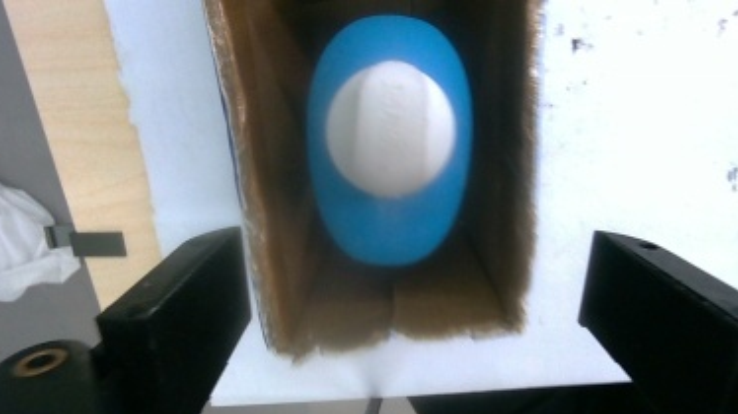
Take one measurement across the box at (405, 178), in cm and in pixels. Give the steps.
Actual span: about 9.8 cm
Edge pixels: (237, 178), (531, 178)
Span in pixels = 531 - 237 = 294 px
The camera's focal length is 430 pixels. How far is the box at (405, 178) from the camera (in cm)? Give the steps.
Depth = focal length * actual span / span in pixels = 430 * 9.8 / 294 = 14.3 cm
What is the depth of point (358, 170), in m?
0.11
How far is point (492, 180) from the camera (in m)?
0.17
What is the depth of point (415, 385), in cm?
35.3
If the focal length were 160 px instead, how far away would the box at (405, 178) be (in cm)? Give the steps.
Depth = focal length * actual span / span in pixels = 160 * 9.8 / 294 = 5.3 cm
